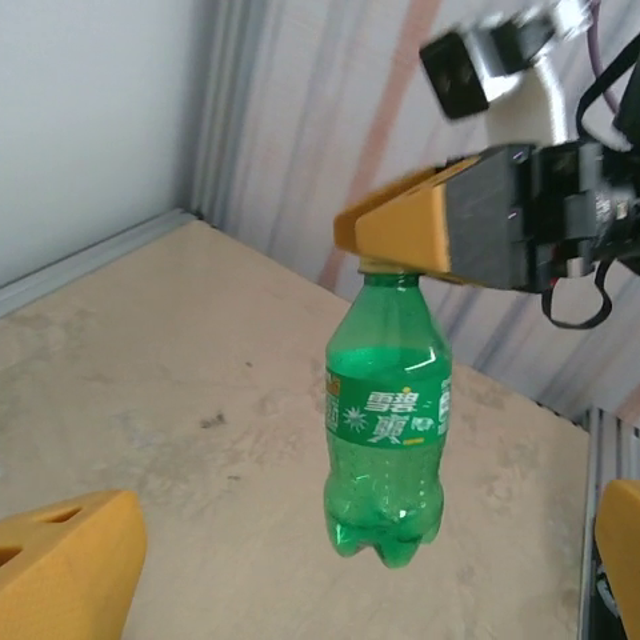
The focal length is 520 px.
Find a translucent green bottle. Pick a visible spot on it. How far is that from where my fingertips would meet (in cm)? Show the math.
Where the fingertips would meet: pixel (365, 506), depth ≈ 9.4 cm
Translucent green bottle: pixel (388, 359), depth ≈ 23.2 cm
Ahead = object depth - fingertip depth = 23.2 - 9.4 = 13.8 cm
Right of the fingertips ≈ 1.1 cm
Down from the fingertips ≈ -1.5 cm
Total distance = sqrt(ahead^2 + right^2 + down^2) = sqrt(13.8^2 + 1.1^2 + (-1.5)^2) = 13.9 cm
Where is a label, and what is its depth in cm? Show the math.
Location: (368, 414)
Opposite edges: (327, 408), (449, 415)
Size in the image = sqrt((449 - 327)^2 + (415 - 408)^2) = 122 px
Actual size ≈ 5.7 cm
Depth = focal length * actual size / size in the image = 520 * 5.7 / 122 = 24.3 cm
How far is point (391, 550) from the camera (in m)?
0.250
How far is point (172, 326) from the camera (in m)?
0.659
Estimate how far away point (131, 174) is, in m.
0.804
